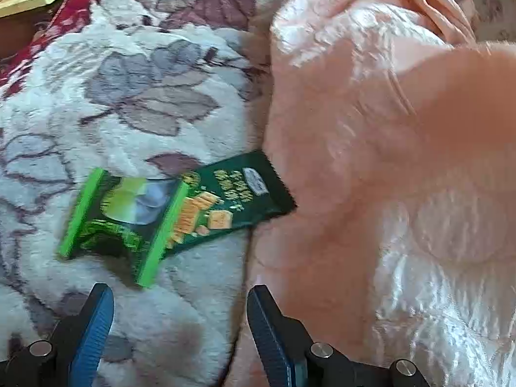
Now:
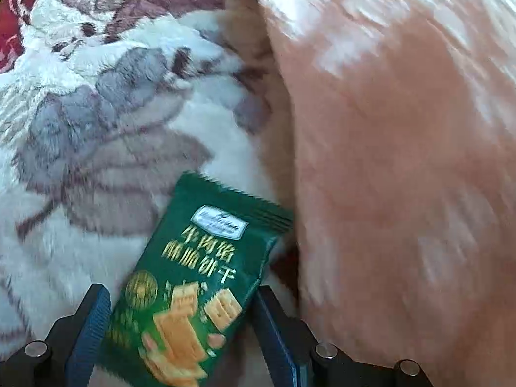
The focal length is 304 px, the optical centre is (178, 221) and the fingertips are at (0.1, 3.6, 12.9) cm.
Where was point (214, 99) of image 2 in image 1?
[227, 80]
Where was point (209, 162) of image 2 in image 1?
[217, 109]
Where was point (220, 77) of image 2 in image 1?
[233, 69]
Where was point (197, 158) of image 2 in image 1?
[210, 106]
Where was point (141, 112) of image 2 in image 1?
[178, 77]
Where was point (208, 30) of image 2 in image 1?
[232, 42]
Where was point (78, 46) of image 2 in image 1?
[139, 29]
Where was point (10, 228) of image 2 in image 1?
[73, 120]
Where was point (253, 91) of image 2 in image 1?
[252, 81]
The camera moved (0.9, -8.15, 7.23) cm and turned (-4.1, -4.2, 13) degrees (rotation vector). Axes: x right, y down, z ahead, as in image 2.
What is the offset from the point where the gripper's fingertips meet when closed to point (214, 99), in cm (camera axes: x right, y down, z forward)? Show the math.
In image 1: (227, 80)
Lens distortion: too large to triangulate
Depth by eye ≈ 16.3 cm
Right of the camera ≈ 2.1 cm
Down from the camera ≈ -7.0 cm
Offset = (right, down, depth) − fingertips = (2.1, -7.0, 16.3) − (0.1, 3.6, 12.9) = (2.0, -10.6, 3.4) cm
Would closing now pinch that exact spot? no
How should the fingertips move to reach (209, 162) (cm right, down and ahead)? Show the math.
In image 1: (217, 109)
Lens distortion: too large to triangulate
Depth by eye ≈ 14.6 cm
Right of the camera = (x − centre x) × depth / focal length = (209 − 178) × 14.6 / 304 = 1.5 cm
Down from the camera = (y − centre y) × depth / focal length = (162 − 221) × 14.6 / 304 = -2.8 cm
Offset = (right, down, depth) − fingertips = (1.5, -2.8, 14.6) − (0.1, 3.6, 12.9) = (1.4, -6.4, 1.7) cm
Would closing now pinch that exact spot? no
